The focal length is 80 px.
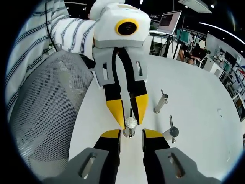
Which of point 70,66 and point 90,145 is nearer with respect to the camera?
point 90,145

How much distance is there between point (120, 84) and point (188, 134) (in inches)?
10.34

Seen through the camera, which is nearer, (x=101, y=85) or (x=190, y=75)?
(x=101, y=85)

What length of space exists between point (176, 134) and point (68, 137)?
0.26 metres

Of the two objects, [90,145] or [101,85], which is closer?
[101,85]

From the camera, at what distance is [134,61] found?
120mm

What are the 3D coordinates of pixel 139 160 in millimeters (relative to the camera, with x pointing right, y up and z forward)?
(25, -136, 122)

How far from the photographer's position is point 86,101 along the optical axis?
0.22 metres

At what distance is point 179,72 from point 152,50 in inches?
92.60

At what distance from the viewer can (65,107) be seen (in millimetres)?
185

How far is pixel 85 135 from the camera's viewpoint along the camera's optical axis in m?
0.15

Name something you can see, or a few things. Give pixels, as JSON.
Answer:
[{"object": "mesh chair", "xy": [50, 115]}]

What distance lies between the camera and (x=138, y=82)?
0.388ft

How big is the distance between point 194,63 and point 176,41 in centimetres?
75.2

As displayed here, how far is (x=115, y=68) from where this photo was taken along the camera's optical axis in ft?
0.38

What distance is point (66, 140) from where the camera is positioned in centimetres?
14.7

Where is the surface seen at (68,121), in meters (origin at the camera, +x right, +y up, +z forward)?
(-0.173, -0.082, 0.181)

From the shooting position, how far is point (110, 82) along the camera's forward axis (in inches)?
4.19
